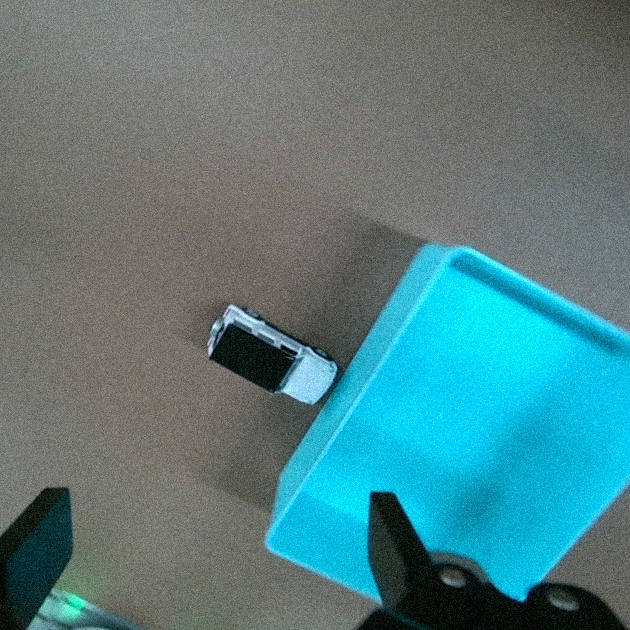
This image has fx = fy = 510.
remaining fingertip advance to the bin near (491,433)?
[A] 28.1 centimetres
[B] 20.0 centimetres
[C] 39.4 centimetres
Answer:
A
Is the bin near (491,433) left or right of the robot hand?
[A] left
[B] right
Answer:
B
